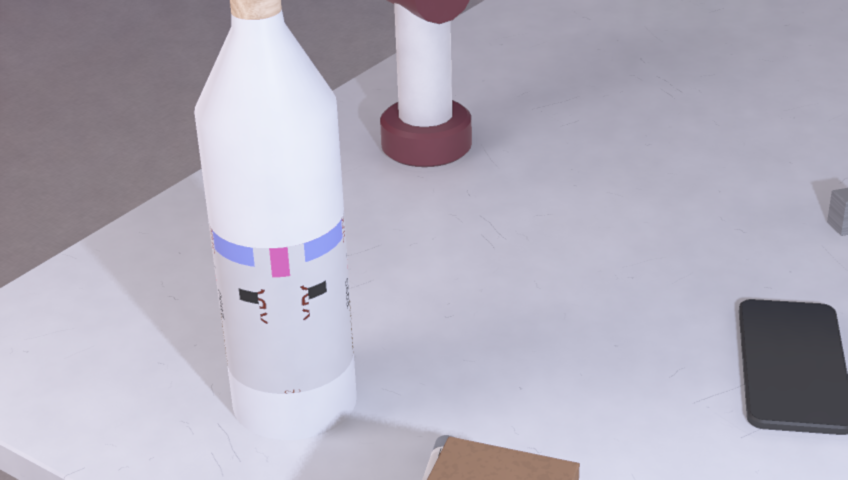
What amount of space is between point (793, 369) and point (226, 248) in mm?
412

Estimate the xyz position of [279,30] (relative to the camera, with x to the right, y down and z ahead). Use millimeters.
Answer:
(-86, -125, 807)

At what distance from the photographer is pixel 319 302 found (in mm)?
878

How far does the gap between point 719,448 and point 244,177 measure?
365 millimetres

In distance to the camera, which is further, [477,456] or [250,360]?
[250,360]

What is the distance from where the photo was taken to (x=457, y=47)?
1.480 metres

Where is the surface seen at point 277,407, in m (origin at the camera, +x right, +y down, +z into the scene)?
(-0.099, 0.113, 0.913)

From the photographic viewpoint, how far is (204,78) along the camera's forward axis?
3084mm

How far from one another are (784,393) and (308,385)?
33.0 cm

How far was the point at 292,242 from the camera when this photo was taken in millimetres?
846

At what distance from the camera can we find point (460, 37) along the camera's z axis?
150.3cm

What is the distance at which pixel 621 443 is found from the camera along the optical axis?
3.000 feet

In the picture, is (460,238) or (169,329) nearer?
(169,329)

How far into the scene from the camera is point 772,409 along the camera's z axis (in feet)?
3.043

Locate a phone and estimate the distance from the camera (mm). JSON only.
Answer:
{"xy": [793, 367], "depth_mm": 967}

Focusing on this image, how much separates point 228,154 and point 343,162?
45.0 centimetres

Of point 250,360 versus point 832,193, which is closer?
point 250,360

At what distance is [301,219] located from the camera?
0.840 meters
